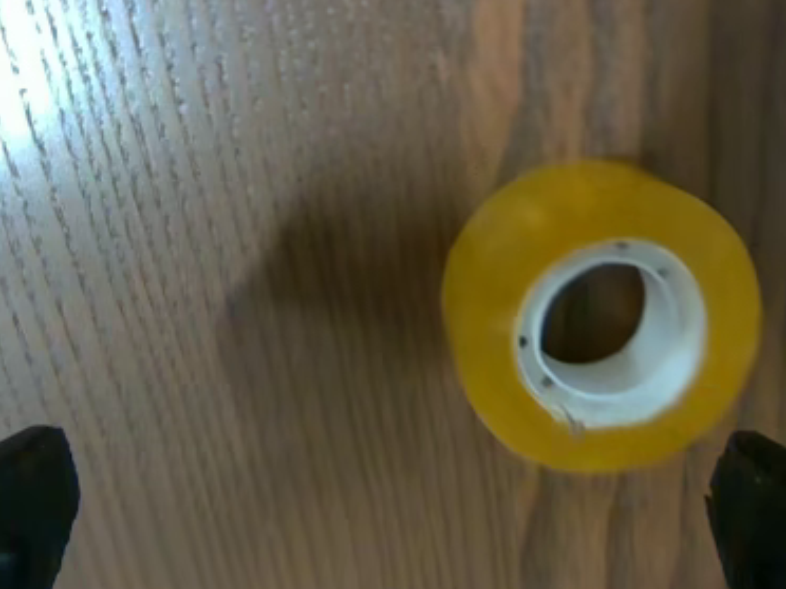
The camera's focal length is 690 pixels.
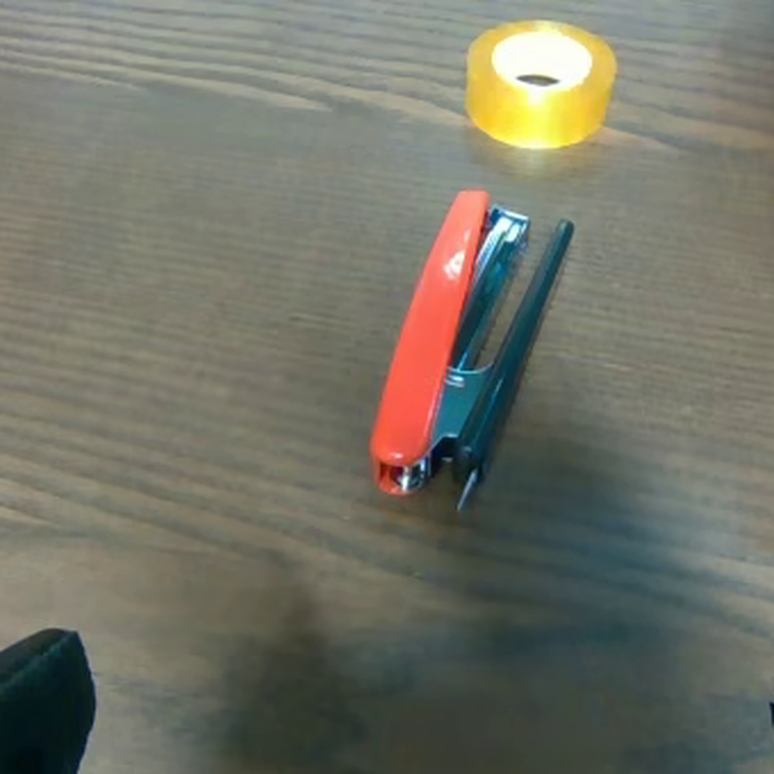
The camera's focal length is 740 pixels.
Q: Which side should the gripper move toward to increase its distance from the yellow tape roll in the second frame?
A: left
